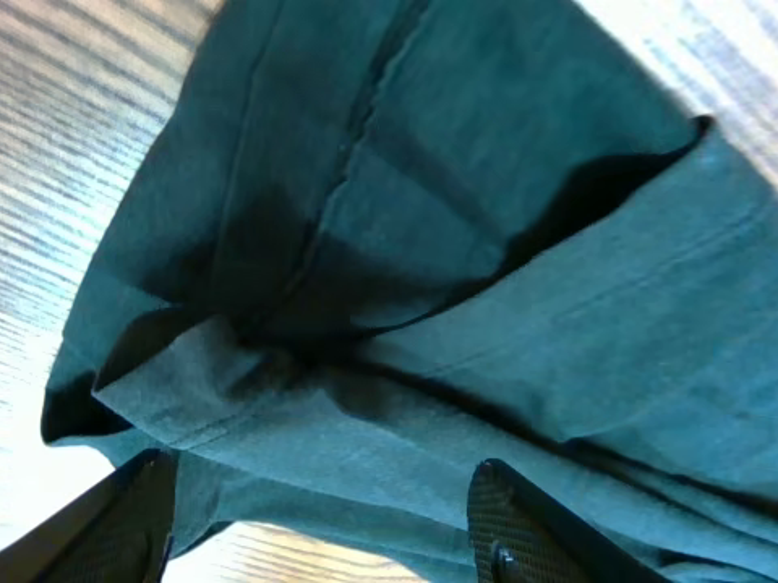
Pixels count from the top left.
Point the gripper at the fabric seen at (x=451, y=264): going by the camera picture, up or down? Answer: Up
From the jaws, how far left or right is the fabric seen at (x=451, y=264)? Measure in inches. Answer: 1.3 inches right
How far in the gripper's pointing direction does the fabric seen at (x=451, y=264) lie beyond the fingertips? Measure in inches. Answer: About 2.2 inches
